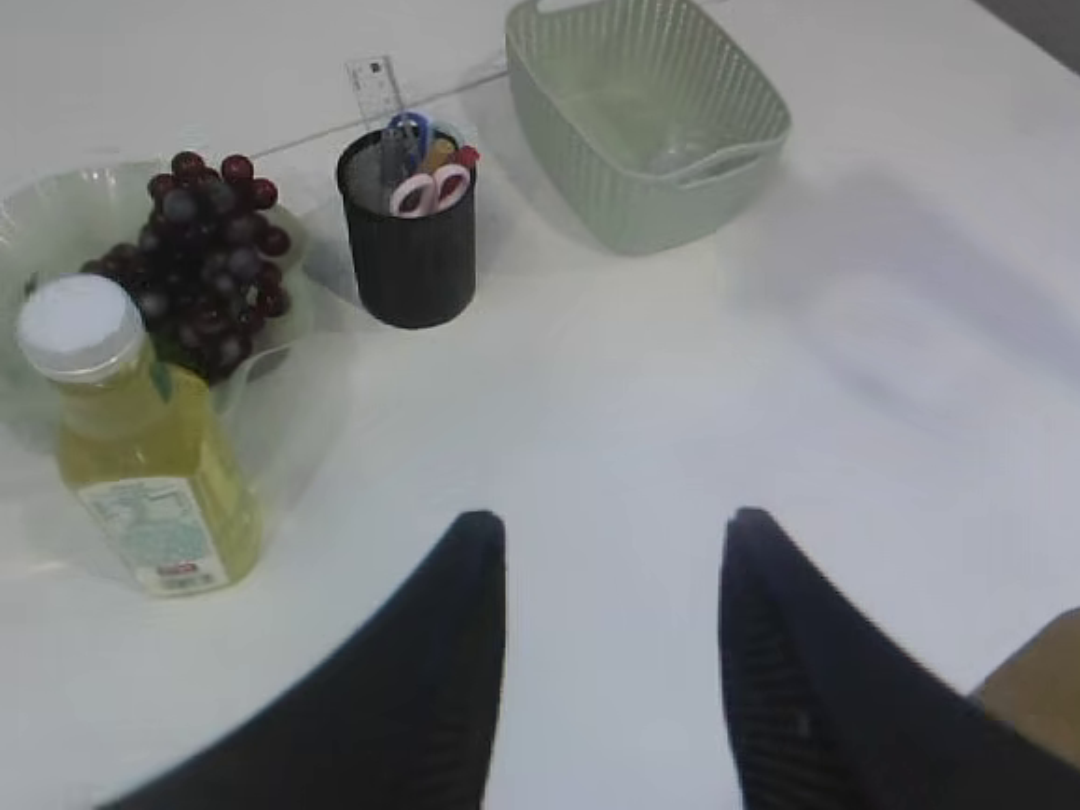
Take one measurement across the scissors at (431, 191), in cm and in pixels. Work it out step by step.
Actual size ~ 5.3 cm
Edges: (390, 205), (471, 178)
Apparent size = sqrt((471 - 390)**2 + (205 - 178)**2) = 85 px
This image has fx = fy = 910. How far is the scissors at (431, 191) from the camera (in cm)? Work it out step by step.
Depth = focal length * actual size / apparent size = 910 * 5.3 / 85 = 56.7 cm
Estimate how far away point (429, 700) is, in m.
0.076
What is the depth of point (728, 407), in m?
0.596
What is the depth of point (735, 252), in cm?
68.0
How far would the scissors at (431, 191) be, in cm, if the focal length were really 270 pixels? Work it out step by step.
Depth = focal length * actual size / apparent size = 270 * 5.3 / 85 = 16.8 cm
